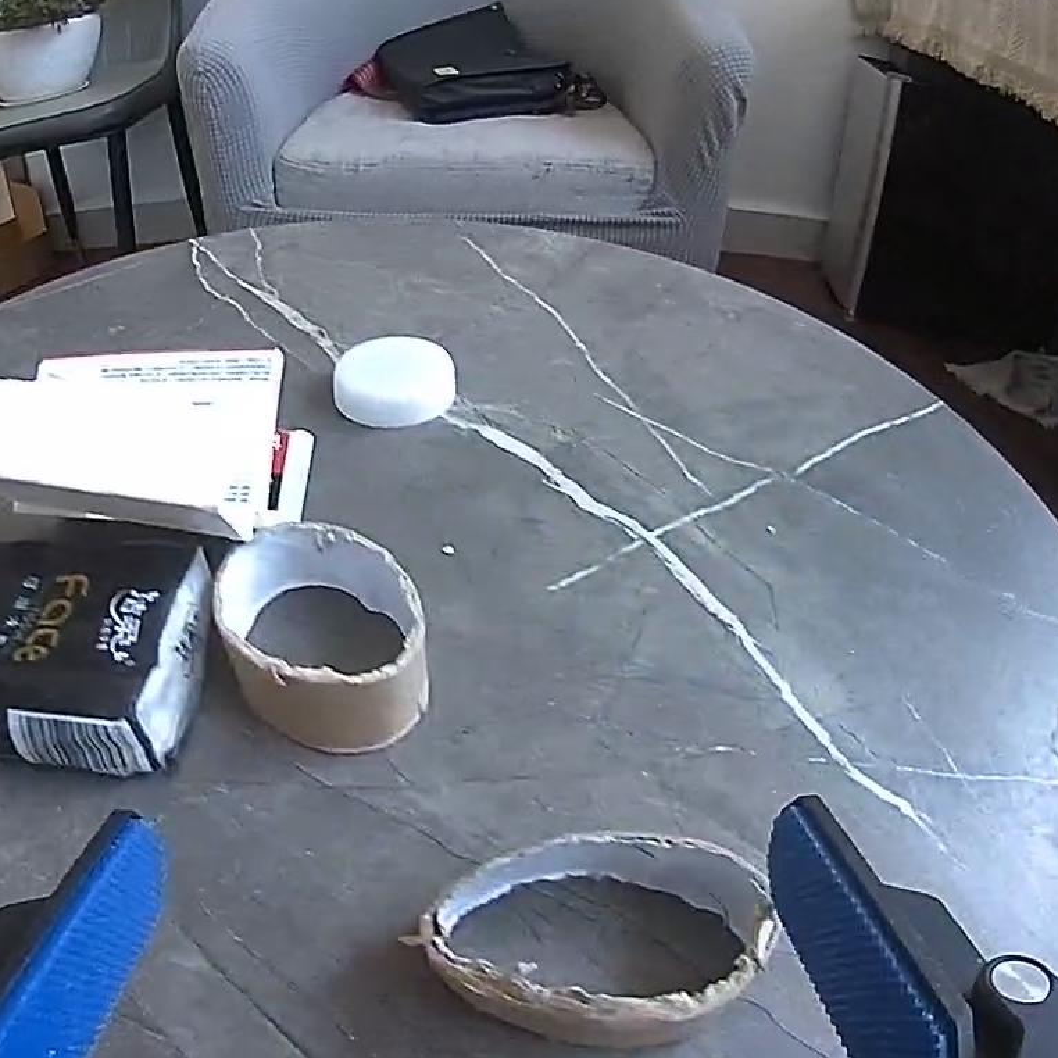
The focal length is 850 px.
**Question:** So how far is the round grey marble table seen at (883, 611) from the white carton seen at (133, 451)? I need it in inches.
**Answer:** Measured point to point, the round grey marble table and the white carton are 7.4 inches apart.

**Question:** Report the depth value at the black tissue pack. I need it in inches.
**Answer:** In camera coordinates, the black tissue pack has a depth of 6.6 inches.

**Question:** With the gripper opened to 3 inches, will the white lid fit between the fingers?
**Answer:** Yes.

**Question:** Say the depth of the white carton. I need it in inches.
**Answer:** The range from the camera to the white carton is 6.9 inches.

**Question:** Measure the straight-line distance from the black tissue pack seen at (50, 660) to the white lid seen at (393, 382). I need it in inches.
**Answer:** The real-world distance between the black tissue pack and the white lid is approximately 5.5 inches.

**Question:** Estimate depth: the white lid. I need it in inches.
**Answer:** Along the camera's viewing axis, the white lid is 10.3 inches out.

